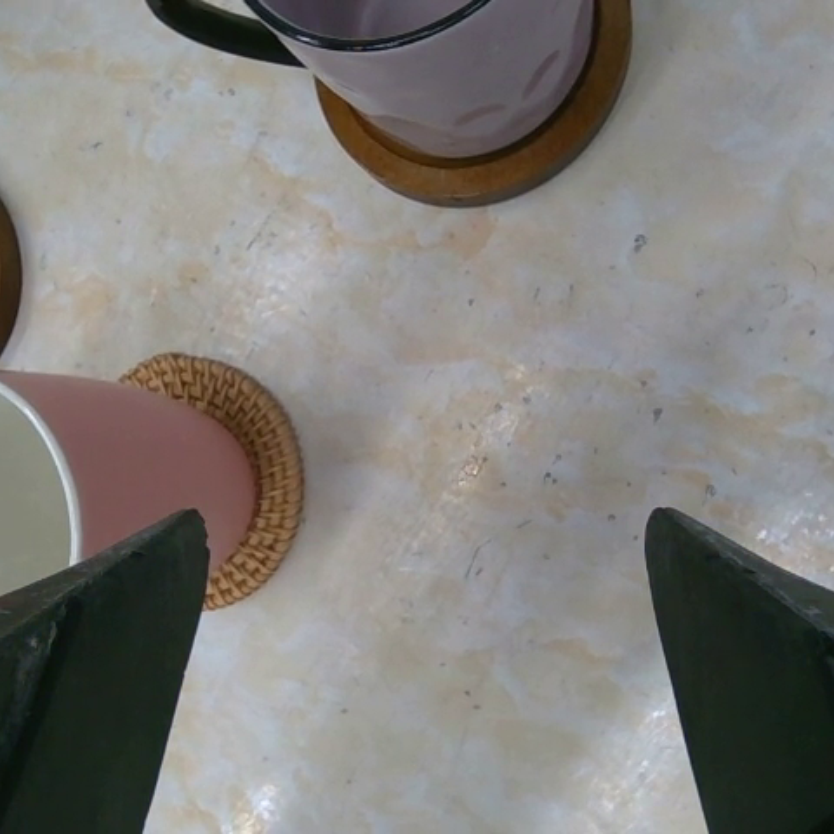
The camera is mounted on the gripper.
Where does the mauve cup at (7, 469) sit, left or right, with respect to the gripper? Format: JSON
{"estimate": "left"}

how far left or right do the fingers have to go to be in line with the tan woven coaster at (197, 381)
(in mm) Format: JSON Use signs: + is right.
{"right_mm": -90}

how much further does the gripper need to advance to be level with the mauve cup at (7, 469)
(in mm) Format: JSON
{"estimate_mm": 56}

how far forward must the claw go to be level with the tan woven coaster at (197, 381)
(in mm) Format: JSON
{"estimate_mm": 117}

